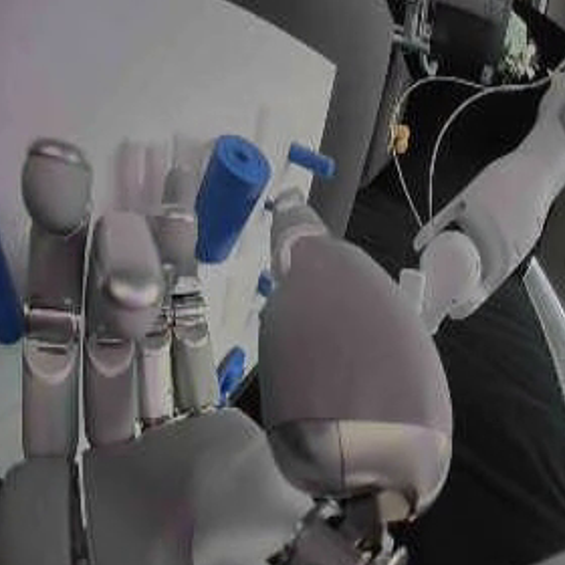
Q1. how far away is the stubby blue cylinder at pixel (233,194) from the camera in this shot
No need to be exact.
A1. 14 centimeters

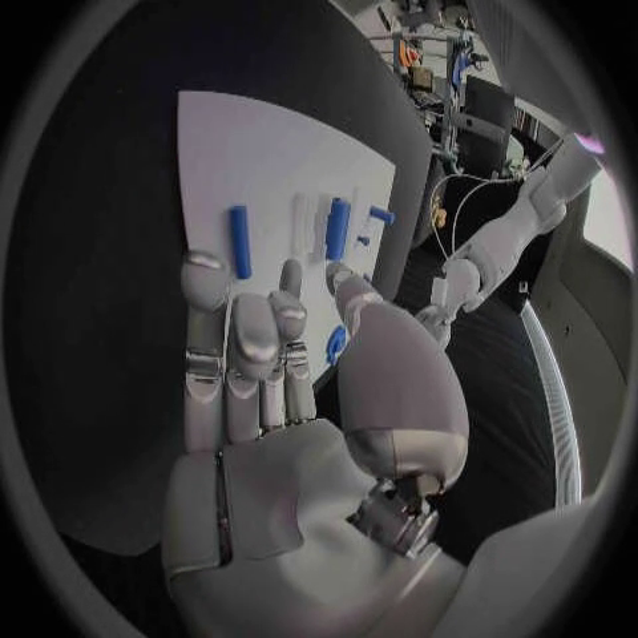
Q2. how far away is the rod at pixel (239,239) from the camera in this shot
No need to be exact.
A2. 13 centimeters

